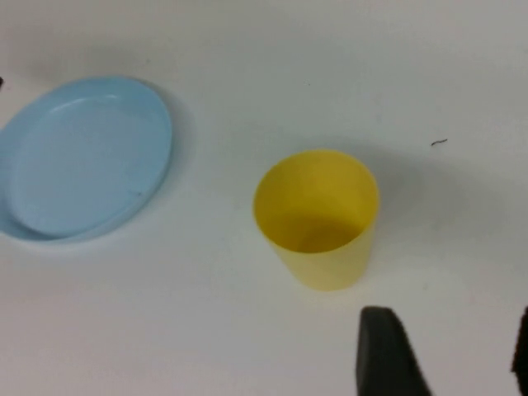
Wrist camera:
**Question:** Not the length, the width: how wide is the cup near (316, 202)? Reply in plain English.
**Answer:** roughly 77 mm

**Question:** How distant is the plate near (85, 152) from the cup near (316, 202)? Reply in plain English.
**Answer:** Looks like 244 mm.

